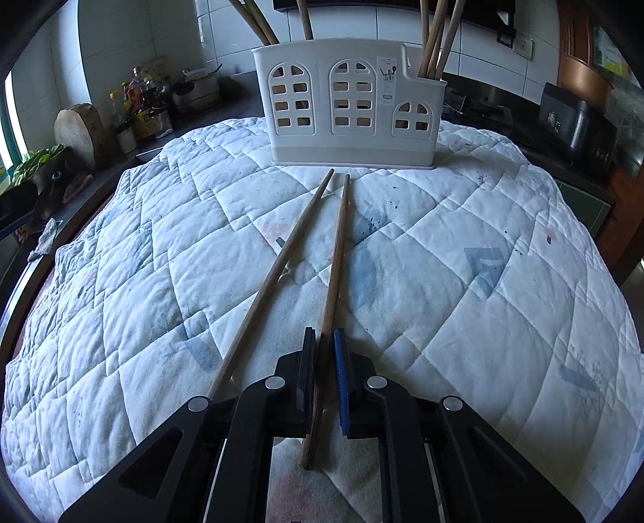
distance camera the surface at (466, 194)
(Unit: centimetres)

21.2 centimetres

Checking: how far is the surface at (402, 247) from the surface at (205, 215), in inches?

6.9 inches

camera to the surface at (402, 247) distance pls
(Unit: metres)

0.169 metres

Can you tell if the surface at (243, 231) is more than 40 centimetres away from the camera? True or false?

false

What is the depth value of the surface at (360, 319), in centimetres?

13.6 centimetres

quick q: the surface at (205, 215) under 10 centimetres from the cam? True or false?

false

